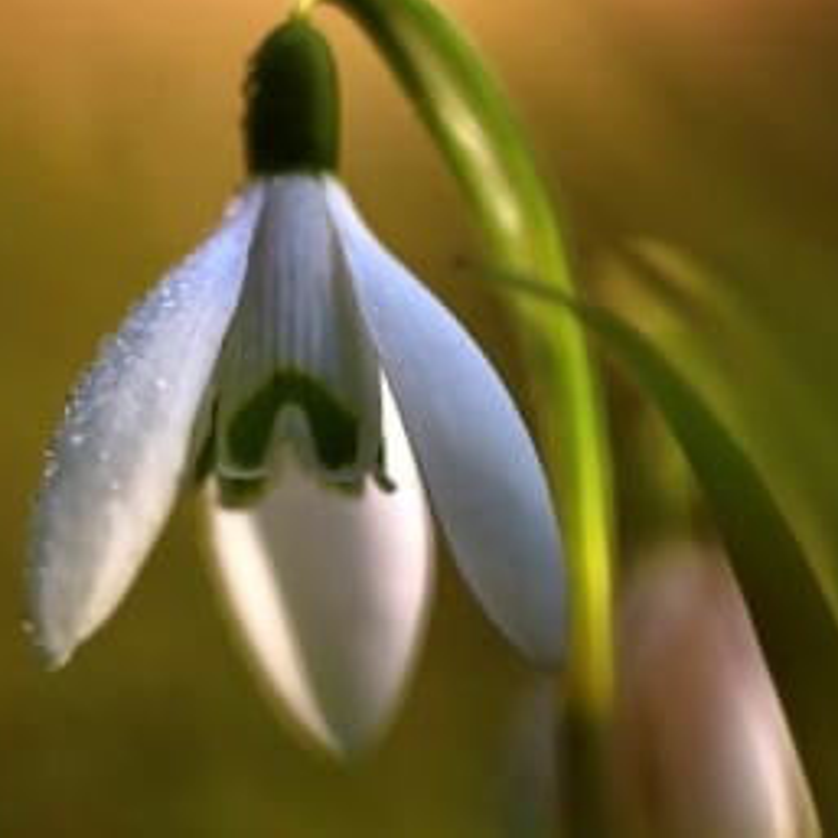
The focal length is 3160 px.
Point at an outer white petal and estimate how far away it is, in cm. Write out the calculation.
Location: (461, 441)
Edges: (330, 180), (559, 663)
Size in pixels = √((559 − 330)² + (663 − 180)²) = 535 px
Physical size ≈ 2.1 cm
Distance = focal length × physical size ÷ size in pixels = 3160 × 2.1 ÷ 535 = 12.4 cm
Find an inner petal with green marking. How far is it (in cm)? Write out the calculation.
Location: (295, 357)
Edges: (255, 497), (301, 177)
Size in pixels = √((301 − 255)² + (497 − 177)²) = 323 px
Physical size ≈ 1.3 cm
Distance = focal length × physical size ÷ size in pixels = 3160 × 1.3 ÷ 323 = 12.7 cm
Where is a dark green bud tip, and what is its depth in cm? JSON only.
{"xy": [291, 102], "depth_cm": 12.7}
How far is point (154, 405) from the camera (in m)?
0.120
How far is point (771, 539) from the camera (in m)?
0.125
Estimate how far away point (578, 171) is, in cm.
14.1
